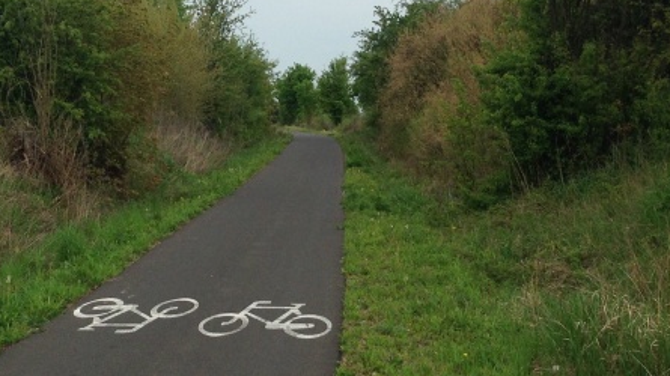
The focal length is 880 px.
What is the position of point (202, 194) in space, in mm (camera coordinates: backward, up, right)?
(-20186, -156, -3092)

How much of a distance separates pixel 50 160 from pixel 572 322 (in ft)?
38.4

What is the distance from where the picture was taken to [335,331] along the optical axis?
8.32 m

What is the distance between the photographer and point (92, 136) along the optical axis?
1681cm

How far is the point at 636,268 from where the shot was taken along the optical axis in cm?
810

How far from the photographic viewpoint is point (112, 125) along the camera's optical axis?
17.7m

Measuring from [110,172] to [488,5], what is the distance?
12.0m

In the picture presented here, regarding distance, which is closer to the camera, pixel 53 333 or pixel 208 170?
pixel 53 333

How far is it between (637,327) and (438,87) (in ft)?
62.7

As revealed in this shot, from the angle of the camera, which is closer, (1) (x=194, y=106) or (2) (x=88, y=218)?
(2) (x=88, y=218)

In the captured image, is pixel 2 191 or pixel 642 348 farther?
pixel 2 191

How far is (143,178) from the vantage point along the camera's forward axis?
1927cm

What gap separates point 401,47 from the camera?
33.0 metres

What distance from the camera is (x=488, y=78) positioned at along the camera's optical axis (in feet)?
51.7

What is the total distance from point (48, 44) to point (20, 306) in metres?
8.77

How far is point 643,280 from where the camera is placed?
7701 mm

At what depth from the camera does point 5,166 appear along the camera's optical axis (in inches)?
592

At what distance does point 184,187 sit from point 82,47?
222 inches

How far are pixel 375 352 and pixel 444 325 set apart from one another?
1107 mm

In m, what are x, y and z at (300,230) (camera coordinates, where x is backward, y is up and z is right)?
(-15.03, -0.73, -0.61)

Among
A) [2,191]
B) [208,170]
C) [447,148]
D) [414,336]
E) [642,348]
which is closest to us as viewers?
[642,348]

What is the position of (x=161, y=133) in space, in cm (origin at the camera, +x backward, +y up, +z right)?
(-2710, 172, -544)

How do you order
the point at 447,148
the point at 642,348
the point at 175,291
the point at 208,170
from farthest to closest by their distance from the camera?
the point at 208,170 → the point at 447,148 → the point at 175,291 → the point at 642,348
